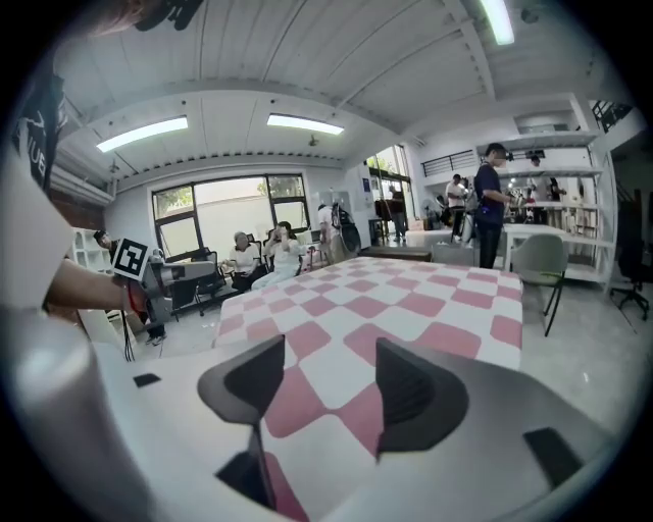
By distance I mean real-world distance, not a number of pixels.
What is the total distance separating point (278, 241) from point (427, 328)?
2.11 m

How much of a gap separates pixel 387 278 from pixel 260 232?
2.98 m

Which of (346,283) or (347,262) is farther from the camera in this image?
(347,262)

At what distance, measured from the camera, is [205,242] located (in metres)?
2.75

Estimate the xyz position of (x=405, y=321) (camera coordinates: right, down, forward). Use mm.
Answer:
(133, 102, 242)

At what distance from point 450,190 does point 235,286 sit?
497.1 cm

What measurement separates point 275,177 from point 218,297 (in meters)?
3.00

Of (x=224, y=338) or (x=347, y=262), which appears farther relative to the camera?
(x=347, y=262)

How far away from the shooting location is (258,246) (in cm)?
244.4

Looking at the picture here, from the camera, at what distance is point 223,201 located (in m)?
2.88

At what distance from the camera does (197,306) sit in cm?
244.5

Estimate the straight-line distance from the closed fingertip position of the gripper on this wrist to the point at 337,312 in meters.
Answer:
0.22

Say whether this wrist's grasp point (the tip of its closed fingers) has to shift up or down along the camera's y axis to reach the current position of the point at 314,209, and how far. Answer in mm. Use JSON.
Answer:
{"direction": "up", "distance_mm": 1377}

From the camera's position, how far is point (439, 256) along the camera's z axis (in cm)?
259.2

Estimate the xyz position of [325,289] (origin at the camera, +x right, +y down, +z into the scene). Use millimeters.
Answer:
(-10, 78, 455)

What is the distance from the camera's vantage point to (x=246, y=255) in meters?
2.08

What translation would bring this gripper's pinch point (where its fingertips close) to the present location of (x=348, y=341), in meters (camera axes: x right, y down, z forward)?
(0.038, 0.072, 0.123)

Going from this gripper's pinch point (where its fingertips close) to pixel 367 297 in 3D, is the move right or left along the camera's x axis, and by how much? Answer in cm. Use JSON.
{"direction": "right", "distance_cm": 10.1}

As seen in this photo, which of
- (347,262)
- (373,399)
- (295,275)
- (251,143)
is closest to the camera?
(373,399)

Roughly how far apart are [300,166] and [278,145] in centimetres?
89.6

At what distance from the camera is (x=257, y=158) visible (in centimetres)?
276.4

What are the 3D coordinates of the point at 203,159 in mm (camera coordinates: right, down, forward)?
(-2483, -2053, 2174)

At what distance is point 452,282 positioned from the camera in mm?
327

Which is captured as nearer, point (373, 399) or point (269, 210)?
point (373, 399)

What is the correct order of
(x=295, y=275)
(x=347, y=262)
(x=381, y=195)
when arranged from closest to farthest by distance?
(x=347, y=262) → (x=295, y=275) → (x=381, y=195)

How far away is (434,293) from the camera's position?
0.31 metres

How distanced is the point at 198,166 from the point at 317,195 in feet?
8.56
